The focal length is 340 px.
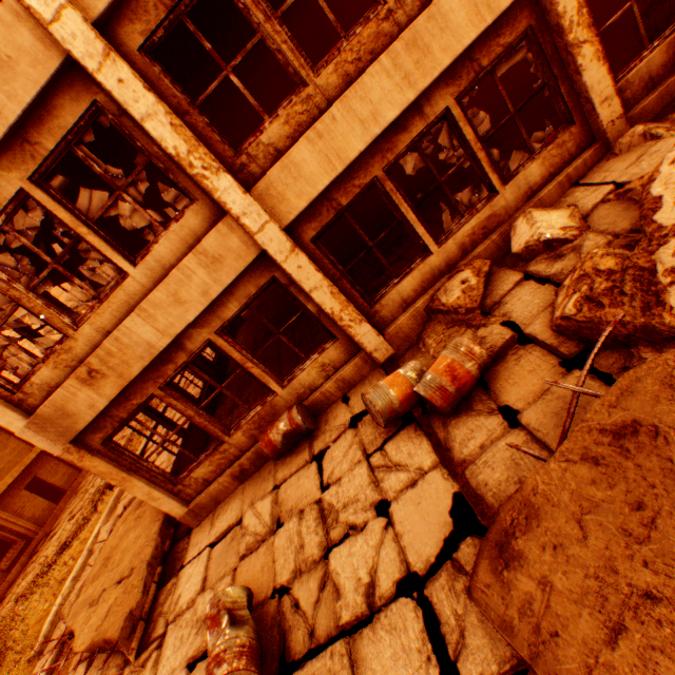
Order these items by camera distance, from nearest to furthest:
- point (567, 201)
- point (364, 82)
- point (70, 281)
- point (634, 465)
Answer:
1. point (634, 465)
2. point (364, 82)
3. point (567, 201)
4. point (70, 281)

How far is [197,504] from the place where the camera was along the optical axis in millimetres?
6551

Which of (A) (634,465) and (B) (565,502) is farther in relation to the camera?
(B) (565,502)

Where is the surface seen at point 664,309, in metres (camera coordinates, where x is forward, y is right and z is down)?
(2.95, 2.86, -0.24)

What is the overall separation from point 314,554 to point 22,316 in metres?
59.7

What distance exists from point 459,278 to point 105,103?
5.41 m

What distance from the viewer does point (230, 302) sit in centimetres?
535

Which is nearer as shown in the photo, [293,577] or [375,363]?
[293,577]

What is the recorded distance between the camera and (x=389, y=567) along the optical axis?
11.1 ft

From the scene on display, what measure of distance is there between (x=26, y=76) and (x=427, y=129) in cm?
502

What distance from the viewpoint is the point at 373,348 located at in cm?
588

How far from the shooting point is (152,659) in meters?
4.84

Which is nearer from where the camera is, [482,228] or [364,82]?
[364,82]

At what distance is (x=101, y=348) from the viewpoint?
515cm

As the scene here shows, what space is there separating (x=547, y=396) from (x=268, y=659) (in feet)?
13.2

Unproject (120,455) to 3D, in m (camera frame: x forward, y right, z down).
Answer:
(6.01, -3.86, 2.09)

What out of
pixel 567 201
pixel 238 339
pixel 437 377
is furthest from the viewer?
pixel 238 339

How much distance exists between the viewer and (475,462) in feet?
12.1

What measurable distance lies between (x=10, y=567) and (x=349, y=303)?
905 inches

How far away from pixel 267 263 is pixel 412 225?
2389 millimetres

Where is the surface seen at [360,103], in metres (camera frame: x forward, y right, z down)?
(4.55, 0.31, -3.15)

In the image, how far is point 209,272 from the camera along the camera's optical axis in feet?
16.5

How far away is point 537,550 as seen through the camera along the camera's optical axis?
204 centimetres
